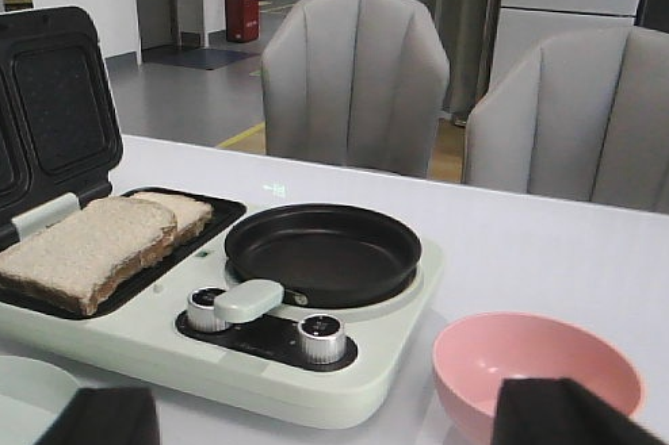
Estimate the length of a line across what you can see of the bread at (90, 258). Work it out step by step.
Actual size ≈ 13.1 cm
Edges: (26, 294), (172, 214)
Size in pixels = √((172 - 26)² + (294 - 214)²) = 166 px
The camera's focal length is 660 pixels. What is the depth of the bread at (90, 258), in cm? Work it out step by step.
Depth = focal length × actual size / size in pixels = 660 × 13.1 / 166 = 52.1 cm
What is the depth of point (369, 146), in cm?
185.5
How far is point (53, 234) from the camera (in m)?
0.548
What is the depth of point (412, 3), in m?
1.765
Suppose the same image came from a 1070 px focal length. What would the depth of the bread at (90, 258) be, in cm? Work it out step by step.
Depth = focal length × actual size / size in pixels = 1070 × 13.1 / 166 = 84.4 cm
